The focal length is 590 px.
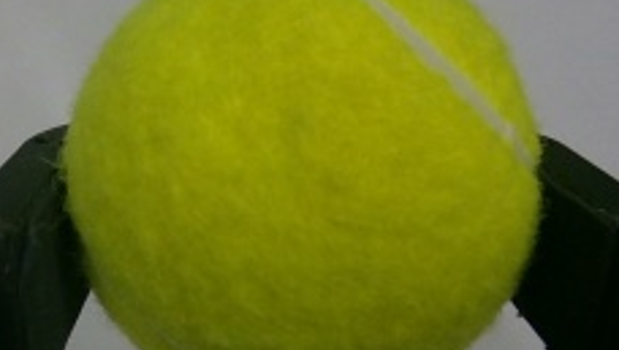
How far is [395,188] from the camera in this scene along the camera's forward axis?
64mm

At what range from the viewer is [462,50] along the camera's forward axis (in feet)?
0.231

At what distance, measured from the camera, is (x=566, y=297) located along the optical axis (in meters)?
0.084

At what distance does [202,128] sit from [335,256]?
2.0 cm

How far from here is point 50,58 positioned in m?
0.215

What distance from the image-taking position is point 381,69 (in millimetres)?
65

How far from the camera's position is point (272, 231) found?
63 millimetres

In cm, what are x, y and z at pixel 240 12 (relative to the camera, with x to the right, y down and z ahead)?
(-0.8, -1.9, 6.7)

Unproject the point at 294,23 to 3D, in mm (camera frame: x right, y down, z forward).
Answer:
(-2, -17, 66)

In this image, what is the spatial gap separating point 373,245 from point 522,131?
0.025 m

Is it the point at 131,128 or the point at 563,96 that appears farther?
the point at 563,96

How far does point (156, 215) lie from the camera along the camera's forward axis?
2.56 inches

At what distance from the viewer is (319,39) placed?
0.065 meters

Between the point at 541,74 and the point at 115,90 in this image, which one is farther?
the point at 541,74

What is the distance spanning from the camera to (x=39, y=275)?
0.069m

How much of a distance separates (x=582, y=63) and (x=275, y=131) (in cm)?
26.3

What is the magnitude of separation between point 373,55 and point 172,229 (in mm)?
29

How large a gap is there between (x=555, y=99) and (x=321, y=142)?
24.3 cm

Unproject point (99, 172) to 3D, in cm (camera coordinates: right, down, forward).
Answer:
(-2.5, 0.0, 6.9)
